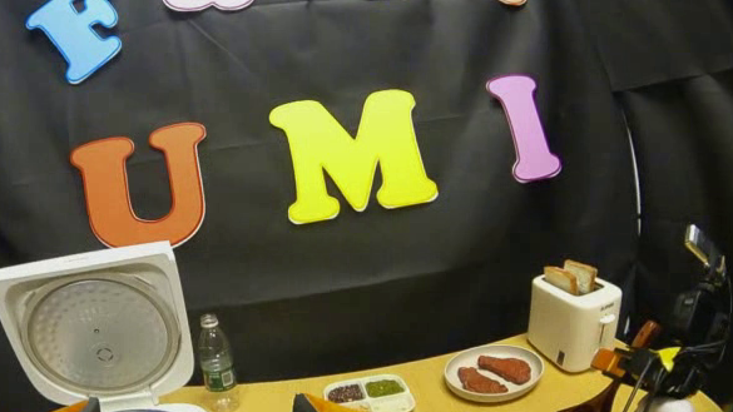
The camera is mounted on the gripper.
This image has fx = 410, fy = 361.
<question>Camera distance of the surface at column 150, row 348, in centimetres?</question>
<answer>40.8 cm.</answer>
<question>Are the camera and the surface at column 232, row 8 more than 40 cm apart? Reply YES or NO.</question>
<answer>YES.</answer>
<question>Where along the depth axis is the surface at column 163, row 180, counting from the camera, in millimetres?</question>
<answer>748 mm.</answer>
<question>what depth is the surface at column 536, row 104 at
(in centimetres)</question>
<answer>89.5 cm.</answer>
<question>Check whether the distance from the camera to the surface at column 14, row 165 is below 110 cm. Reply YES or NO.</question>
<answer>YES.</answer>
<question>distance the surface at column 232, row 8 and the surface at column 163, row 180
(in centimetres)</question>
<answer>49.3 cm.</answer>
